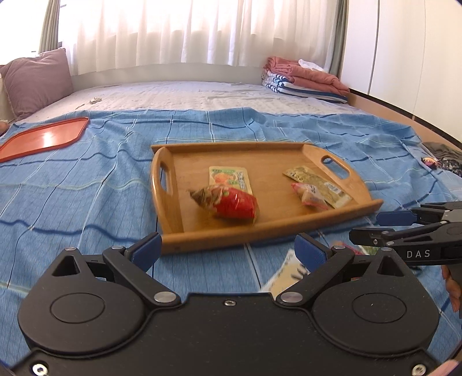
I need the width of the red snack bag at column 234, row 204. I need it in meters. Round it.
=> 0.04 m or so.
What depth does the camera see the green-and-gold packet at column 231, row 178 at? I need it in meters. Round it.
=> Roughly 0.35 m from the viewpoint.
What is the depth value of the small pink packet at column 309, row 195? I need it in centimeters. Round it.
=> It's about 29 cm away.
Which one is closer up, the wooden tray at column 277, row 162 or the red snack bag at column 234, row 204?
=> Closer: the red snack bag
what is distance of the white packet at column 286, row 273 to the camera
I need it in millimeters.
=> Roughly 190 mm from the viewpoint.
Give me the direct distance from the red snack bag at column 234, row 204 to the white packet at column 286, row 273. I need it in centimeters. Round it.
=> That's roughly 10 cm.
